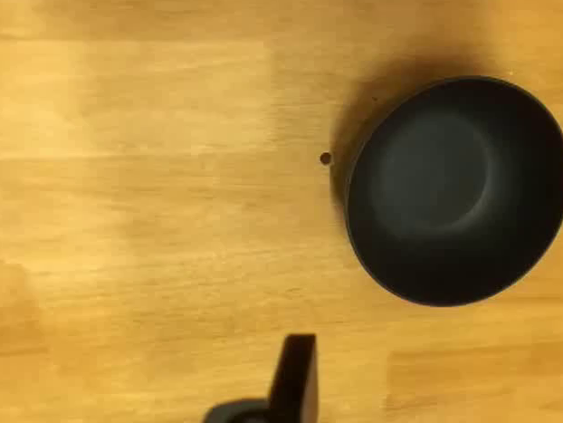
Q1. Is the black bowl more than 40 cm wide, edge to edge? Answer yes or no.
A1. no

Q2. Work out how far the black bowl at (444, 196) is from the table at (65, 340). (in centimetres)
A2. 32.6 cm or so.

